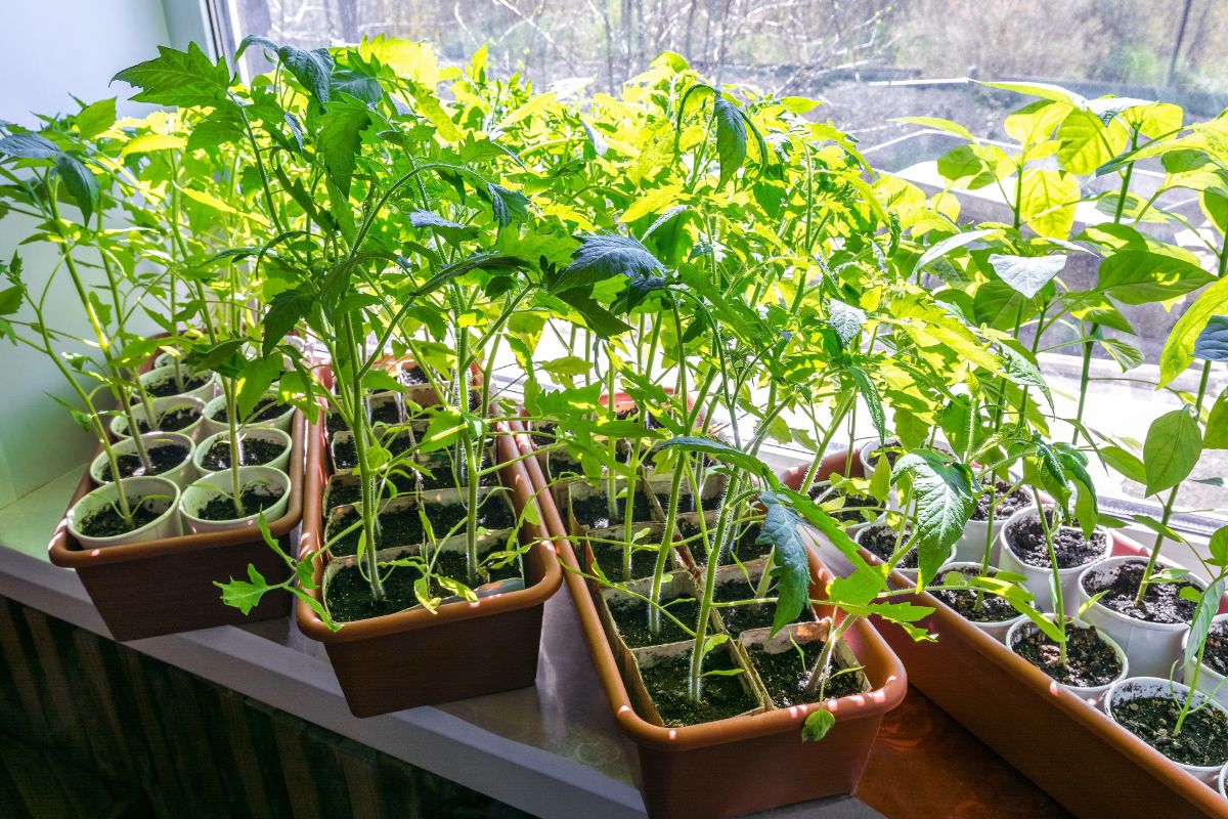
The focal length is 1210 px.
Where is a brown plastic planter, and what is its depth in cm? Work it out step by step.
Location: (437, 636)
Opposite edges: (297, 607), (540, 632)
Span in pixels = sqrt((540 - 297)^2 + (632 - 607)^2) = 244 px
True span: about 17.4 cm
Depth = focal length * true span / span in pixels = 1210 * 17.4 / 244 = 86.3 cm
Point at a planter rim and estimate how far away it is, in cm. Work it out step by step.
Location: (716, 727)
Opposite edges: (572, 598), (882, 713)
Span in pixels = sqrt((882 - 572)^2 + (713 - 598)^2) = 331 px
True span: about 20.6 cm
Depth = focal length * true span / span in pixels = 1210 * 20.6 / 331 = 75.3 cm
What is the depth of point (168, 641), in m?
1.008
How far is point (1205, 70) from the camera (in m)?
0.894
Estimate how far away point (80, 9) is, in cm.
115.5
